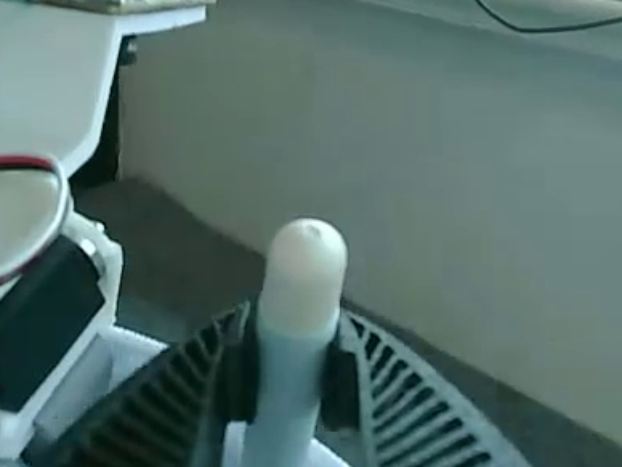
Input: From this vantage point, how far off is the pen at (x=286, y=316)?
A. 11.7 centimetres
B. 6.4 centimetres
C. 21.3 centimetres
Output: A.
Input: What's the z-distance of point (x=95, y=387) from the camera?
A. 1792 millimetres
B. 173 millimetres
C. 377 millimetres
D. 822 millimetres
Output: B.
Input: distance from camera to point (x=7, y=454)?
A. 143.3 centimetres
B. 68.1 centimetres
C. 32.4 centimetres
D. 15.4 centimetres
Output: D.
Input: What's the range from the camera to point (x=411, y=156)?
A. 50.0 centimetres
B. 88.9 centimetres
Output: A.
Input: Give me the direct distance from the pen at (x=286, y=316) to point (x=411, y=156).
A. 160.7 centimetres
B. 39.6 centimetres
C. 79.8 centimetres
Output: B.
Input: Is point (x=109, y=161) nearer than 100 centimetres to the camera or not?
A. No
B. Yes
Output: B.
